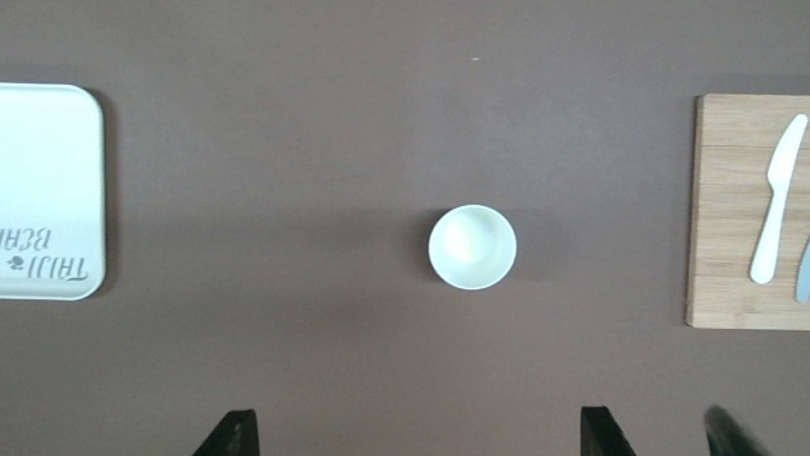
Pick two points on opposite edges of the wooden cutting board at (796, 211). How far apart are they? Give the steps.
True size ≈ 23.5 cm
Edge pixels: (794, 329), (799, 96)
Size in pixels = √((799 − 794)² + (329 − 96)²) = 233 px
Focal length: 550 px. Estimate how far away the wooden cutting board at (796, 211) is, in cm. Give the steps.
Depth = focal length × true size / size in pixels = 550 × 23.5 / 233 = 55.5 cm
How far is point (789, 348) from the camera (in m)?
0.568
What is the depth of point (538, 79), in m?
0.552
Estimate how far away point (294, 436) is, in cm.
57.9
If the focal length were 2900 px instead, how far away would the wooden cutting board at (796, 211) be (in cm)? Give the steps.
Depth = focal length × true size / size in pixels = 2900 × 23.5 / 233 = 292.5 cm
